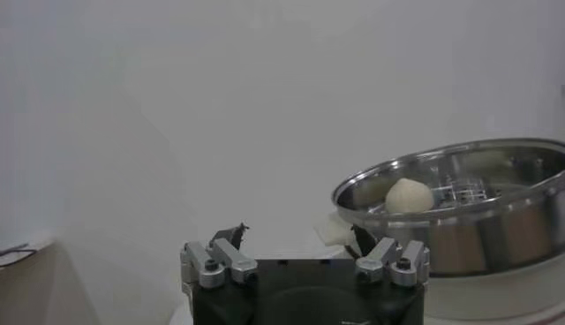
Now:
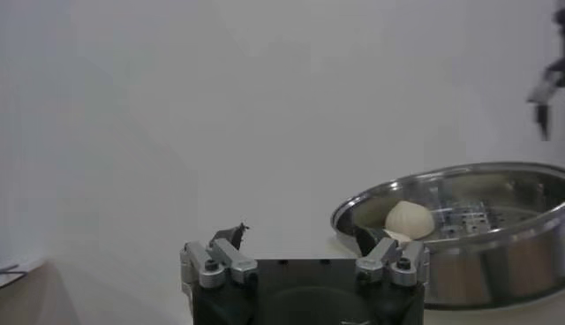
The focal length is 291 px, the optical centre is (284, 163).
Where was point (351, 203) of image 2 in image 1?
[352, 181]
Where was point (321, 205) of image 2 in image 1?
[323, 185]
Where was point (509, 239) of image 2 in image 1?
[505, 209]
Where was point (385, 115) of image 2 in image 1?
[387, 95]
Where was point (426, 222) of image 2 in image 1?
[426, 199]
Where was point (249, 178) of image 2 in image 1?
[251, 159]
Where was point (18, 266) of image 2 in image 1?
[27, 245]
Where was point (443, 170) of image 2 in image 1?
[444, 148]
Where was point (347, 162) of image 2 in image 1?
[348, 143]
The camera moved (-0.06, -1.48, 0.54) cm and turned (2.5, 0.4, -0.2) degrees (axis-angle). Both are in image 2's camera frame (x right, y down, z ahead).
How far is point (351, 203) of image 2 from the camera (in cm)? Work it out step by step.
Match in image 1: (352, 181)
Lens distortion: small
Corrected for the turn = (352, 181) rotated by (-2.5, -0.4, 0.2) degrees = (350, 194)
Shift in y = 194 - 203 = -9 px, too small to triangulate
Depth by eye: about 48.7 cm
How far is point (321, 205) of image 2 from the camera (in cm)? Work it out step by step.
Match in image 1: (323, 185)
Lens distortion: small
Corrected for the turn = (323, 185) rotated by (-2.5, -0.4, 0.2) degrees = (321, 198)
Shift in y = 198 - 205 = -7 px, too small to triangulate
Depth by eye: about 69.9 cm
